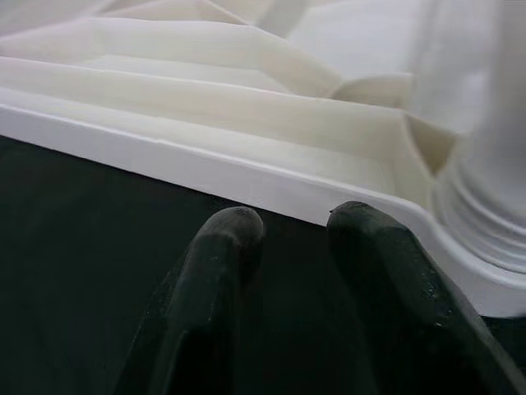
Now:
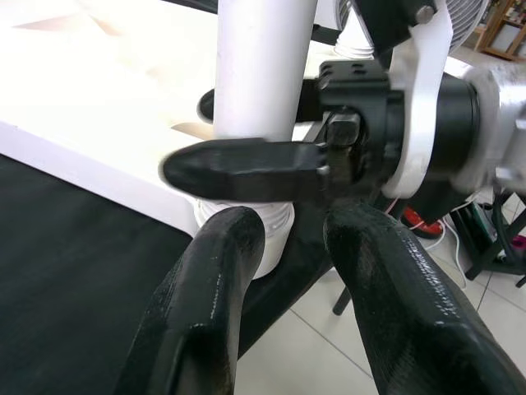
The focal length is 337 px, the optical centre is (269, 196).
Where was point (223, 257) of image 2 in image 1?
on the gripper
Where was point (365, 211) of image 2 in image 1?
on the gripper
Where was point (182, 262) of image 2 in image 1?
on the gripper
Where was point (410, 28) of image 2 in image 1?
out of view
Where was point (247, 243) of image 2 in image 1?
on the gripper
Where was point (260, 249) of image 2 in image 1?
on the gripper
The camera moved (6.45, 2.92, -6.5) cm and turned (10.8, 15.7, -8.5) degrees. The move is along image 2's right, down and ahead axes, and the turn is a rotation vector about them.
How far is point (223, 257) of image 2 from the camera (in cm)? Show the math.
Match in image 1: it moves with the camera, so can't triangulate
Depth by eye ≈ 6.9 cm
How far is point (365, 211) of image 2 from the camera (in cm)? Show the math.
Match in image 1: it moves with the camera, so can't triangulate
Depth by eye ≈ 8.5 cm
